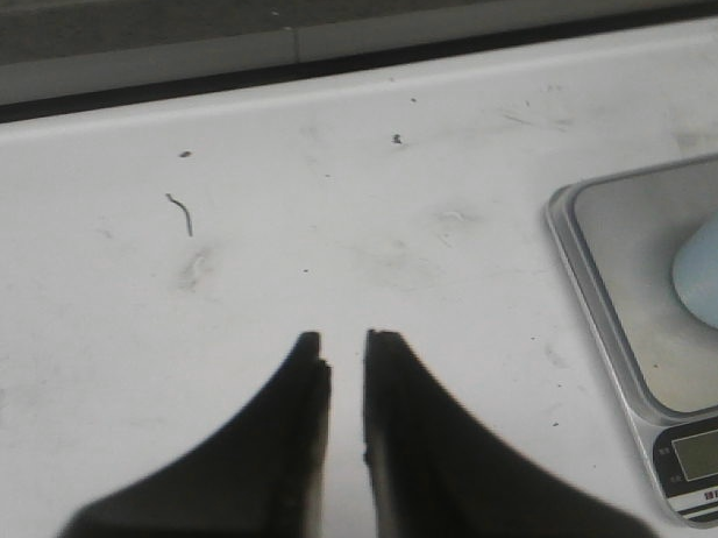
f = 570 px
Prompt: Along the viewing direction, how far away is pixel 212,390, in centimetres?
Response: About 33.2 centimetres

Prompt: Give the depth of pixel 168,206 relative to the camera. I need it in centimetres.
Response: About 37.2 centimetres

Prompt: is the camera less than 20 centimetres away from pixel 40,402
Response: No

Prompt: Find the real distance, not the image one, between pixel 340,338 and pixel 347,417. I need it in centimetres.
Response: About 4.6 centimetres

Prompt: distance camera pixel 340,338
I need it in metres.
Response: About 0.348 metres

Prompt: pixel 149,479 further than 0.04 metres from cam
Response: Yes

